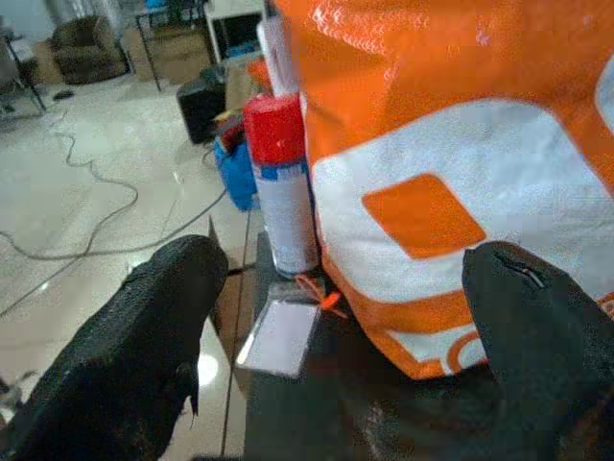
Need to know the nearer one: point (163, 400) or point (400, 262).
Point (163, 400)

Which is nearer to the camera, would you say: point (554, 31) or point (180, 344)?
Point (180, 344)

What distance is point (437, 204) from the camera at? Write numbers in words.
Twenty-three centimetres

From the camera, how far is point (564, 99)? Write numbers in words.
Twenty centimetres

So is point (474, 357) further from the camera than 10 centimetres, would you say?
Yes

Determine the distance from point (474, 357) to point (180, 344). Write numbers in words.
Twenty-seven centimetres

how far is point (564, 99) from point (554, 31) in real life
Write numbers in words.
Three centimetres

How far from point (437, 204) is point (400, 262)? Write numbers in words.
Five centimetres

